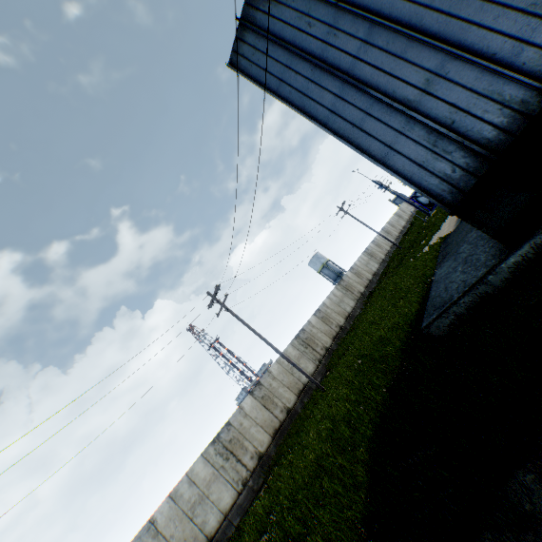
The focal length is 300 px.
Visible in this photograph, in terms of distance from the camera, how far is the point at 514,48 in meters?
6.41

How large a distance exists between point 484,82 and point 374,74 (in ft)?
8.68

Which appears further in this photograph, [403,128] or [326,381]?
[326,381]

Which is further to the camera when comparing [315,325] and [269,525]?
[315,325]

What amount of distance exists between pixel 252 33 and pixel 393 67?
5.48 m

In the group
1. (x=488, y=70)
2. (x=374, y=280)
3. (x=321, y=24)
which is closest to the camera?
(x=488, y=70)

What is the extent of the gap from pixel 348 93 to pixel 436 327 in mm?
7166

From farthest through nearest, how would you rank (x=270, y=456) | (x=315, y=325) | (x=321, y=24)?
(x=315, y=325) → (x=270, y=456) → (x=321, y=24)

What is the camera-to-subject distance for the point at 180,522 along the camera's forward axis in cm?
1472

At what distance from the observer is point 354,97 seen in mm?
8750

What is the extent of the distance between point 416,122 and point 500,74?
5.83ft

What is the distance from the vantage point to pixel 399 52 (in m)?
7.75

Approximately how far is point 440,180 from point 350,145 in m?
2.68

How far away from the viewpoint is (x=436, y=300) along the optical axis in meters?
9.72

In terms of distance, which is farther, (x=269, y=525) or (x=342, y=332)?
(x=342, y=332)

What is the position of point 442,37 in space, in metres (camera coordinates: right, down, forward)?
(3.96, -5.41, 7.12)

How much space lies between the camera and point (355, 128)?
895 cm

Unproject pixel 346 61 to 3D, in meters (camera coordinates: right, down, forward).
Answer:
(2.13, -5.95, 8.64)

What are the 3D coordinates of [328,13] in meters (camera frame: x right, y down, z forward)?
(1.63, -7.34, 8.64)

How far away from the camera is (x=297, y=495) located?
10228mm

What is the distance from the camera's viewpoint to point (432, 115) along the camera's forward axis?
7.64 m

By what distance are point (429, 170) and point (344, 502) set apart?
8.15m

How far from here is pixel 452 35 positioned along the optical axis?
23.0 ft
